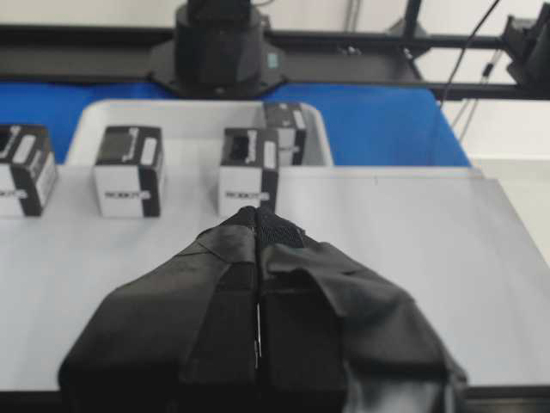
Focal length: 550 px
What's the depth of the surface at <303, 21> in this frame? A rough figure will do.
It's about 1546 millimetres away.
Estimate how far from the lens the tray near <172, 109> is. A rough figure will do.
Roughly 661 millimetres from the viewpoint.
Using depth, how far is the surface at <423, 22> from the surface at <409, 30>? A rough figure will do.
Just about 790 millimetres.
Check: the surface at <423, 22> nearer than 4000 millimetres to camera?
yes
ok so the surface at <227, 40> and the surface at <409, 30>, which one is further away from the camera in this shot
The surface at <409, 30>, it's more distant.
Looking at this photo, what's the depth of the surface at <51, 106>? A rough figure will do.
Estimated at 709 millimetres.
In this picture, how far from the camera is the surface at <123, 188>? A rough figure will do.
The surface at <123, 188> sits about 428 millimetres away.
